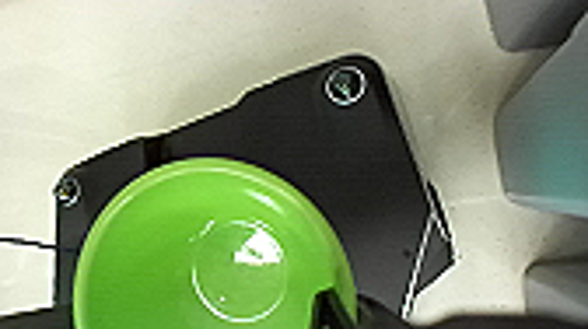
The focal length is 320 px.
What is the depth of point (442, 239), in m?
0.376
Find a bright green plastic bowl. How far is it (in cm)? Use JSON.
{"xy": [211, 253], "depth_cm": 17.2}
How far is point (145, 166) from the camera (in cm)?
55.5
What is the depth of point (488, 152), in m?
0.593
